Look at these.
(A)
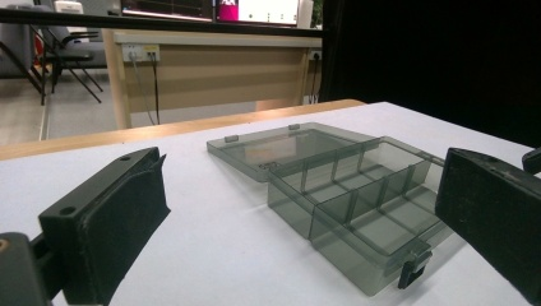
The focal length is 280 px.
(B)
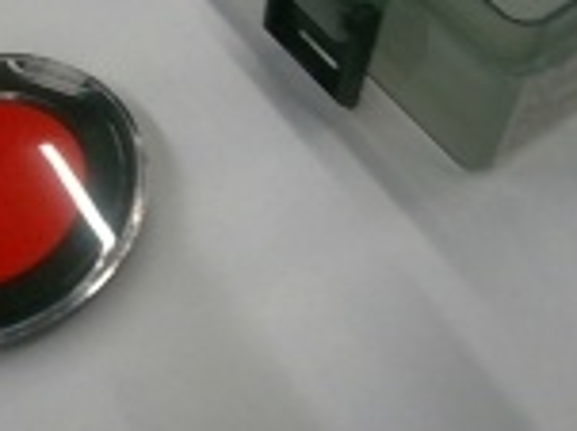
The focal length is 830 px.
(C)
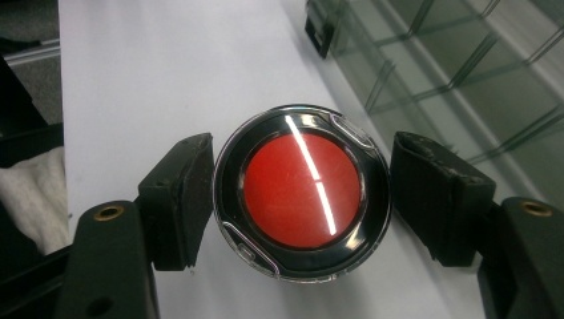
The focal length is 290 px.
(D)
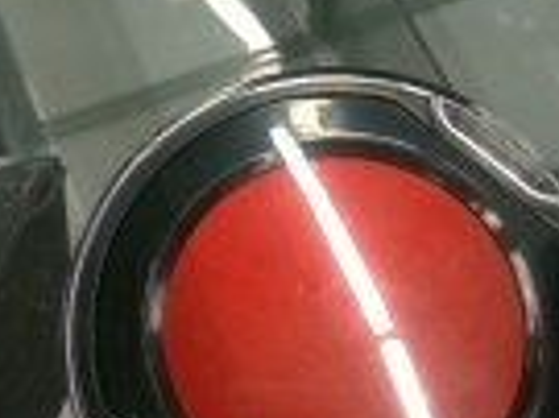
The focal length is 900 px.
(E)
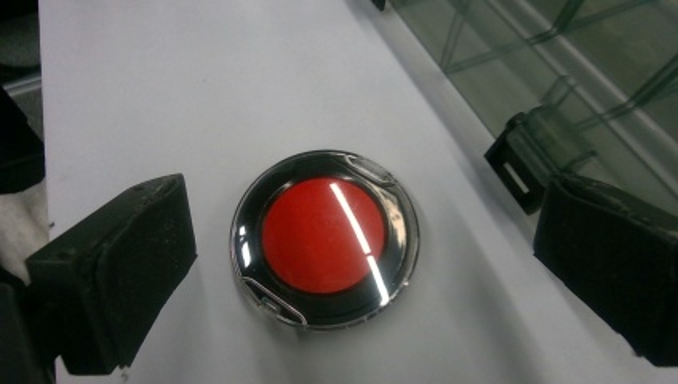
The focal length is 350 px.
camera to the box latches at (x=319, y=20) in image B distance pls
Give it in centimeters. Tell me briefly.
Approximately 15.1 cm.

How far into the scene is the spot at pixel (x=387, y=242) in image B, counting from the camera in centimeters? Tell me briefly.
Close to 15.0 cm.

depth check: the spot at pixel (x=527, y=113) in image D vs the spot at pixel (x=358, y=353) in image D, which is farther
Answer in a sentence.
The farther one is the spot at pixel (x=527, y=113) in image D.

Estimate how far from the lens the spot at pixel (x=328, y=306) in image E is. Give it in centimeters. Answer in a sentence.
The camera is 10.7 cm from the spot at pixel (x=328, y=306) in image E.

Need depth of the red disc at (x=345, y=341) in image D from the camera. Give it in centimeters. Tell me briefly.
Roughly 9.0 cm.

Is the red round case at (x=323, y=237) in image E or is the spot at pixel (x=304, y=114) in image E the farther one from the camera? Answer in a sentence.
My answer is the spot at pixel (x=304, y=114) in image E.

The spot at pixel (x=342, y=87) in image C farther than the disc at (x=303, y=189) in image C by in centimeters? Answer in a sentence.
That's about 8.9 cm.

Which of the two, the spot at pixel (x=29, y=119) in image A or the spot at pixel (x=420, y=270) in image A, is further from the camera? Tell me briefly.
Looks like the spot at pixel (x=29, y=119) in image A.

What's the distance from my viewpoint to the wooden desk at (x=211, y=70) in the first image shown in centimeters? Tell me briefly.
Around 156.3 cm.

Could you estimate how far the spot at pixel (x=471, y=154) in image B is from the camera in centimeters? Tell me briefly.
15.4 cm from the camera.

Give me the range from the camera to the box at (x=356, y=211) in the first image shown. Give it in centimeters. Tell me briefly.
About 26.7 cm from the camera.

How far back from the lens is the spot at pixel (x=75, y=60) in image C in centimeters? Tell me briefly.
18.4 cm.

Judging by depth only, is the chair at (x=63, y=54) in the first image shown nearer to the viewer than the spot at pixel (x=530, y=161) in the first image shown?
no

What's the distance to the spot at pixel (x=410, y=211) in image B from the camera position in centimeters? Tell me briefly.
Approximately 15.4 cm.

